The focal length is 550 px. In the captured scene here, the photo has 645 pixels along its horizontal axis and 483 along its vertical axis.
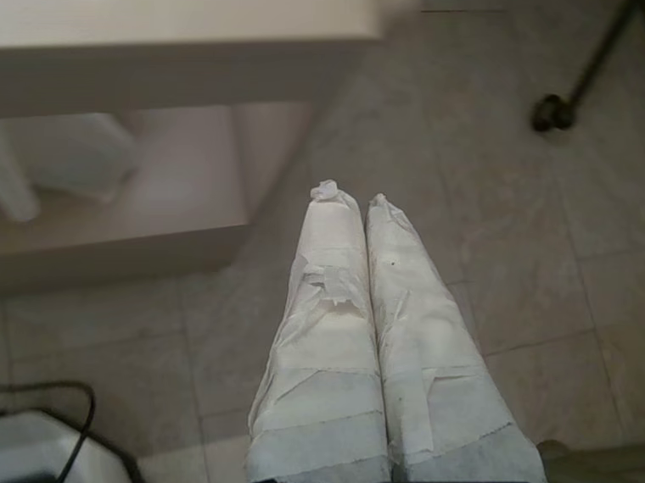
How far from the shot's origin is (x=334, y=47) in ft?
1.111

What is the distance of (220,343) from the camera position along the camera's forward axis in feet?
3.723

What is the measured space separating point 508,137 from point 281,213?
2.100 ft

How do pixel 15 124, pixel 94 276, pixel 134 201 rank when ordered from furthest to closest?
pixel 94 276 → pixel 134 201 → pixel 15 124

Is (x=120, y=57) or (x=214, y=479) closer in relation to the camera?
(x=120, y=57)

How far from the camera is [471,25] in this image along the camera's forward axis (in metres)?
1.449

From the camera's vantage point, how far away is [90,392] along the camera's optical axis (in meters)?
1.052

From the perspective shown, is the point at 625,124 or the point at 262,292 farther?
the point at 625,124

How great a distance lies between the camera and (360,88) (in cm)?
134.2

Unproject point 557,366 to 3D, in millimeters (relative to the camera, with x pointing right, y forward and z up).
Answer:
(567, 1335, -302)

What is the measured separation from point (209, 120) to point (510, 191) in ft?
2.839

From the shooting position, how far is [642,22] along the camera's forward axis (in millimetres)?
1582

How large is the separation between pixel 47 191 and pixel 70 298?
0.406 metres

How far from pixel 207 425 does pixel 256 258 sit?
0.360 m

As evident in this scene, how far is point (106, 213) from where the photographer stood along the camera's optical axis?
0.755 metres

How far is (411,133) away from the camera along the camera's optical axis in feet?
4.447

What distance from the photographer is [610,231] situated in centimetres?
144.7

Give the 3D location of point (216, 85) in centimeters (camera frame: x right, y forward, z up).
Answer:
(-7.2, 37.5, 10.6)

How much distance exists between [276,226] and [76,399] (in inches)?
20.80

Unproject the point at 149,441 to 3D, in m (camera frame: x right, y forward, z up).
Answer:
(-0.339, 1.070, -0.391)

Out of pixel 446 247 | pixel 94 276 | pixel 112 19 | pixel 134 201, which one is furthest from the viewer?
pixel 446 247

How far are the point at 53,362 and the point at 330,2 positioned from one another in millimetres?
967

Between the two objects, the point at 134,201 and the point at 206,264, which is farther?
the point at 206,264
